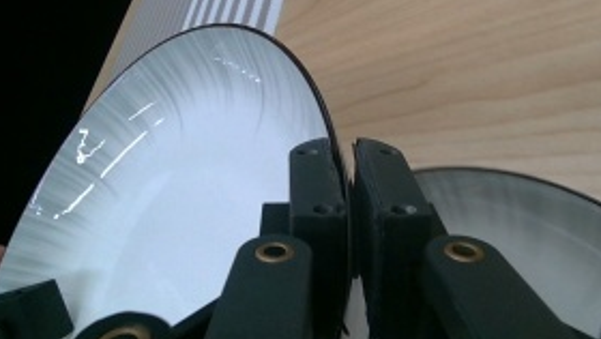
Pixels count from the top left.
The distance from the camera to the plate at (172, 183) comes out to 176 millimeters.
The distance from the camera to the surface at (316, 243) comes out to 75 millimeters.
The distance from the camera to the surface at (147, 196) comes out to 183 millimeters.
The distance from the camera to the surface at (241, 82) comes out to 152 millimeters.
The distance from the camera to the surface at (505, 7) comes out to 215 millimeters.
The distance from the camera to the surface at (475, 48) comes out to 216 millimeters.
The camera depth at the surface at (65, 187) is 199 millimeters.
